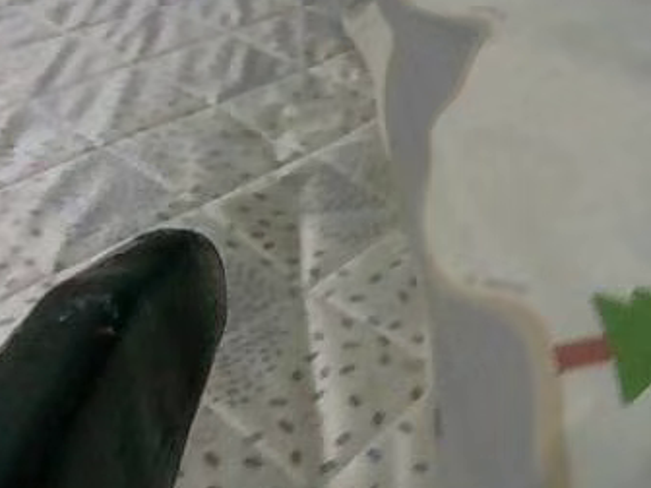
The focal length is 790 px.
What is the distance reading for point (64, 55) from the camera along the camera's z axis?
0.671 metres

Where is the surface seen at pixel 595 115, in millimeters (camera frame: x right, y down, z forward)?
(104, -49, 292)

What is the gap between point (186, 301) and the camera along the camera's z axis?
0.094 meters

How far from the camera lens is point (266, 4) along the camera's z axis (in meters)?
0.753

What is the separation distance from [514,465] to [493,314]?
2.20 inches

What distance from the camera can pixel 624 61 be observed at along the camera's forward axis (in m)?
0.307

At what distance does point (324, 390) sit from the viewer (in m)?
0.393

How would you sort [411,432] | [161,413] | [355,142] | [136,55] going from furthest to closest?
1. [136,55]
2. [355,142]
3. [411,432]
4. [161,413]

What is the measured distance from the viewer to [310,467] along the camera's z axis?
0.358m

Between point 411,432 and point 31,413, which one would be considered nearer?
point 31,413

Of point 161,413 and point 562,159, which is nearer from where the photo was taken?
point 161,413

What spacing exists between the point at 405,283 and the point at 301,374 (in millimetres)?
87

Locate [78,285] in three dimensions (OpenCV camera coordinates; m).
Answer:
(-0.024, 0.004, 0.082)

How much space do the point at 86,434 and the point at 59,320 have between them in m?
0.013

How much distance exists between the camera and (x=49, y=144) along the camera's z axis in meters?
0.561

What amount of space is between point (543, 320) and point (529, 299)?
0.010m

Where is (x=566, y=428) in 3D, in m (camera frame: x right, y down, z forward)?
(0.069, 0.053, 0.220)

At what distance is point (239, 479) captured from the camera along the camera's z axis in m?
0.350

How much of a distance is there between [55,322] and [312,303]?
1.211 feet

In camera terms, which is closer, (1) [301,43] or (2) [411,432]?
(2) [411,432]

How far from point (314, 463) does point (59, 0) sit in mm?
568

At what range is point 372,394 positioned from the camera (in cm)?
38.8

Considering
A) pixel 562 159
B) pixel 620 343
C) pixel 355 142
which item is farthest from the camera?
pixel 355 142
